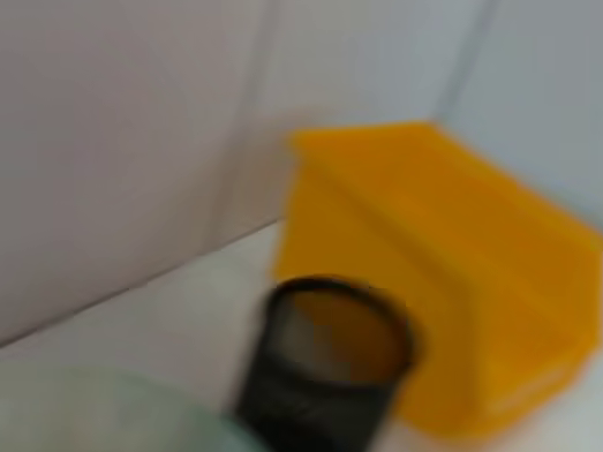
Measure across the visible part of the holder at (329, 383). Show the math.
Actual span ~ 6.8 cm
Edges: (251, 358), (382, 421)
Span in the image = sqrt((382 - 251)**2 + (421 - 358)**2) = 145 px
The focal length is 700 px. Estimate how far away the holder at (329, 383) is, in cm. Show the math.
Depth = focal length * actual span / span in the image = 700 * 6.8 / 145 = 32.8 cm
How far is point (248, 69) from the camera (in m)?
0.491
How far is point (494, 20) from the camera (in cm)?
79.3
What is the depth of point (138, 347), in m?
0.440
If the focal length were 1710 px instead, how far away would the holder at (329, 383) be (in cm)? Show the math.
Depth = focal length * actual span / span in the image = 1710 * 6.8 / 145 = 80.2 cm
